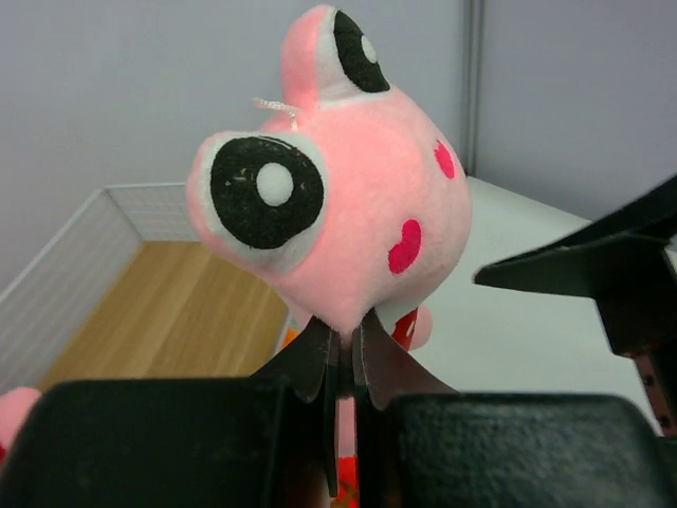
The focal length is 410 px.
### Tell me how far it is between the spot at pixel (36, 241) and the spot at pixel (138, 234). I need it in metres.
Approximately 0.140 m.

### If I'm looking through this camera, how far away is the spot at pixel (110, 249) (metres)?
Approximately 0.402 m.

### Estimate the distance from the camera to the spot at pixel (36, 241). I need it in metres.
Approximately 0.470 m.

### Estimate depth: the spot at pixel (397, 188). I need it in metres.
Approximately 0.116 m.

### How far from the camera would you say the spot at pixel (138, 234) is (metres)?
Approximately 0.435 m.

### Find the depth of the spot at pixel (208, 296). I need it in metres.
Approximately 0.362 m.

